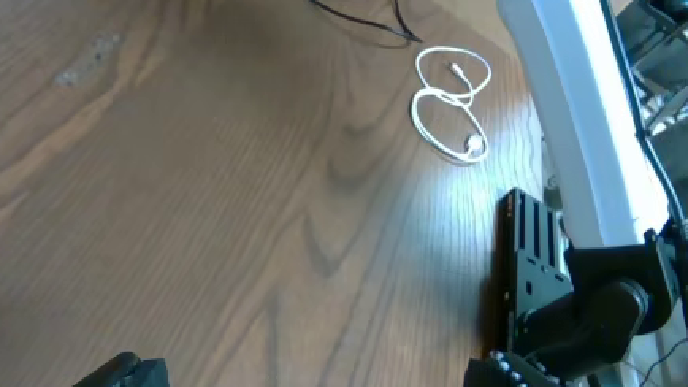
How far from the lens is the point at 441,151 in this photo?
0.601 metres

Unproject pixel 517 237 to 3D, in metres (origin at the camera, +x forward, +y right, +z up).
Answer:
(0.540, 0.178, -0.045)

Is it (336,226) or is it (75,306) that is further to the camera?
(336,226)

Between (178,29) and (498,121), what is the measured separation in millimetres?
432

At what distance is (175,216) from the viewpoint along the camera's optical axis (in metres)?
0.380

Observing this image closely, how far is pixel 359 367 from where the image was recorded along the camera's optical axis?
0.384 meters

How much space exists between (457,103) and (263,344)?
0.444 metres

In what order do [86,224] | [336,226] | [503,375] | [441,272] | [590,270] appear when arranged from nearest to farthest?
1. [503,375]
2. [86,224]
3. [590,270]
4. [336,226]
5. [441,272]

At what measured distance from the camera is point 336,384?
367 millimetres

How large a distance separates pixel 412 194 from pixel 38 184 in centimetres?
33.8

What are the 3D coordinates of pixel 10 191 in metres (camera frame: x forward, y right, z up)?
(0.329, -0.221, 0.002)

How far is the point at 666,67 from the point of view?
322.1 centimetres

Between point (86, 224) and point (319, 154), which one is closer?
point (86, 224)

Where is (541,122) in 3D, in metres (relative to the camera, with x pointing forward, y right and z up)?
(0.375, 0.141, 0.050)

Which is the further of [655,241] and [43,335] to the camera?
[655,241]

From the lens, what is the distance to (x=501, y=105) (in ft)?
2.432

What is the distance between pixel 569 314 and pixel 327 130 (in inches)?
10.81

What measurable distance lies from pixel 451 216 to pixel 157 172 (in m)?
0.298

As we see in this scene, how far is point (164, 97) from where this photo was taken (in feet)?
1.445

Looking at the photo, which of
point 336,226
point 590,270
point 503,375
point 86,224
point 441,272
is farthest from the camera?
point 441,272

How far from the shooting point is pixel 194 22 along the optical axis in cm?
51.7

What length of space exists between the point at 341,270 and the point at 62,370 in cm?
21.8

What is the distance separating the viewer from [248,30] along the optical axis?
1.820ft
